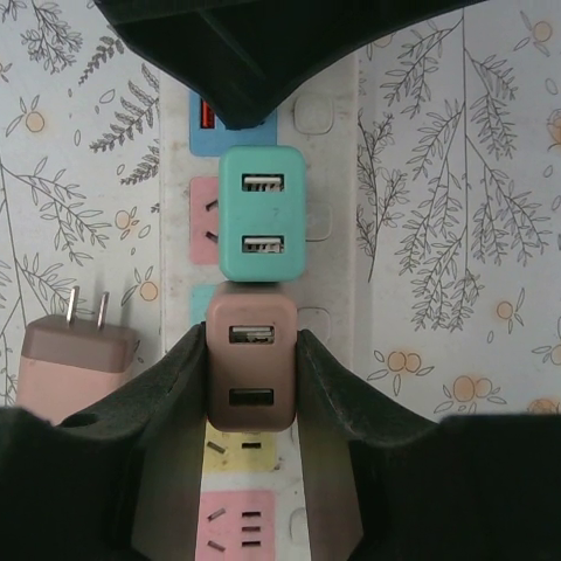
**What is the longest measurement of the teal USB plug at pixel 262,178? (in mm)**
38 mm

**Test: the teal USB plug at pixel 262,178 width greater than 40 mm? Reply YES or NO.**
NO

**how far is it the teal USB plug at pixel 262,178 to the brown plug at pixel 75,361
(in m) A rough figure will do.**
0.11 m

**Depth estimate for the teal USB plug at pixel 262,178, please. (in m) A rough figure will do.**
0.13 m

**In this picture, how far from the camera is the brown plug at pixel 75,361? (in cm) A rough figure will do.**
18 cm

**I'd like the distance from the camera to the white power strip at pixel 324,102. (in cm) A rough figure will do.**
18 cm

